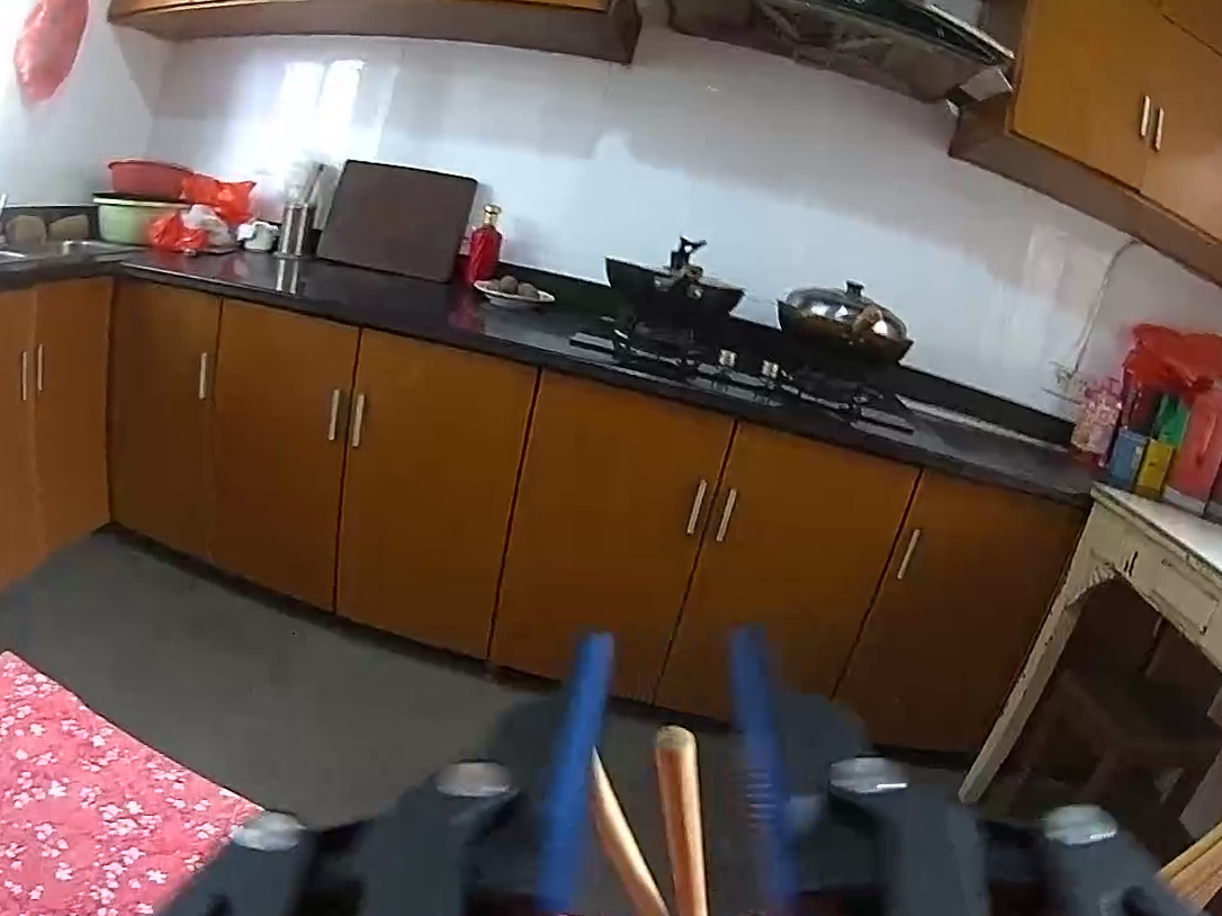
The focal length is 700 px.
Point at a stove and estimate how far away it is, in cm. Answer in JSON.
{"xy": [659, 351], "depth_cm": 144.0}
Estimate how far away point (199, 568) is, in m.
1.476
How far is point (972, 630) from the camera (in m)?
1.405
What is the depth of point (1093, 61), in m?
1.212
